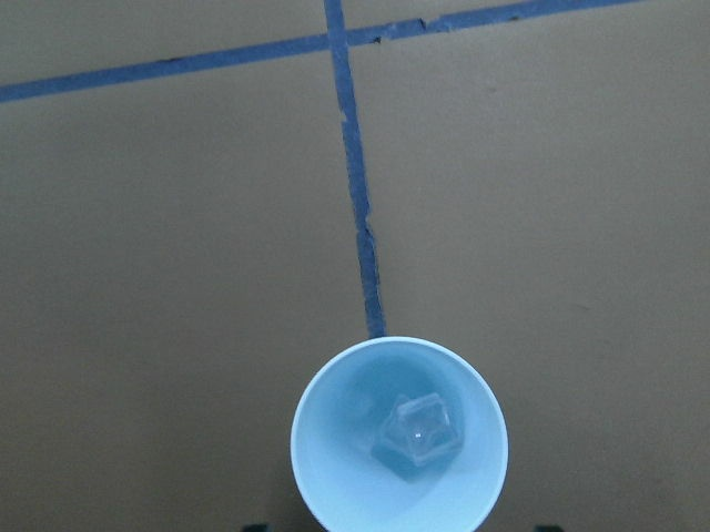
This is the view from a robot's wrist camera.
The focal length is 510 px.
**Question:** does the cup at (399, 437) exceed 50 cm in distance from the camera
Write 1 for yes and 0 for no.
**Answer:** 0

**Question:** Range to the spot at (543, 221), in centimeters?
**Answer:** 27.0

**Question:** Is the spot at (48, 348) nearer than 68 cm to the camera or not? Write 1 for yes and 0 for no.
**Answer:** 1

